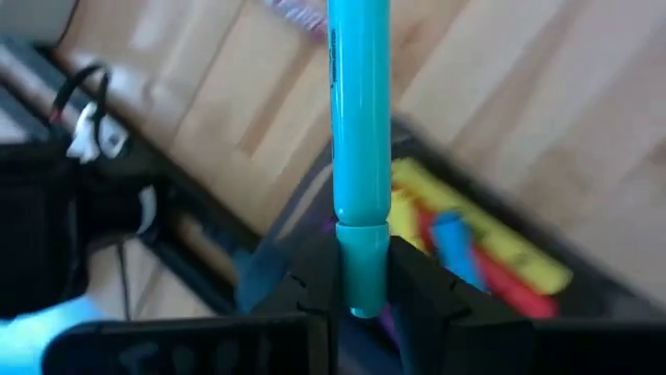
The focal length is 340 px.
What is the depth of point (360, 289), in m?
0.089
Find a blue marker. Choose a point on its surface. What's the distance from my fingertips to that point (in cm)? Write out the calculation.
Where the fingertips would meet: pixel (367, 249), depth ≈ 11.0 cm
Blue marker: pixel (359, 43), depth ≈ 8.1 cm
Ahead = object depth - fingertip depth = 8.1 - 11.0 = -2.9 cm
Right of the fingertips ≈ -0.4 cm
Down from the fingertips ≈ -5.4 cm
Total distance = √(ahead² + right² + down²) = √((-2.9)² + (-0.4)² + (-5.4)²) = 6.1 cm
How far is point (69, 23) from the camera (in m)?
0.305
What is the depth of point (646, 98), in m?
0.184
